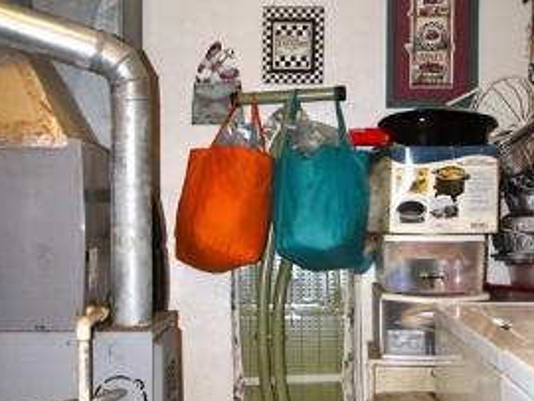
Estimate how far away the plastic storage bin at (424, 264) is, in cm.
215.6
